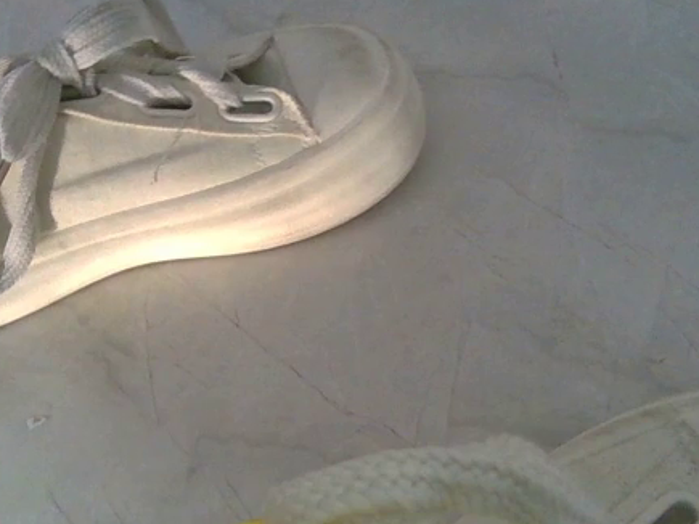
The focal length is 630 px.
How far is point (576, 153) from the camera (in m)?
0.267
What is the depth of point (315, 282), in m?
0.264
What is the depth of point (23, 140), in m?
0.215
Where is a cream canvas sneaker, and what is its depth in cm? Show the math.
Pixel: (94, 158)
Endpoints: (70, 23), (139, 264)
Size in the image = √((139 − 70)² + (264 − 23)²) = 251 px
Actual size ≈ 9.7 cm
Depth = focal length × actual size / size in the image = 630 × 9.7 / 251 = 24.3 cm
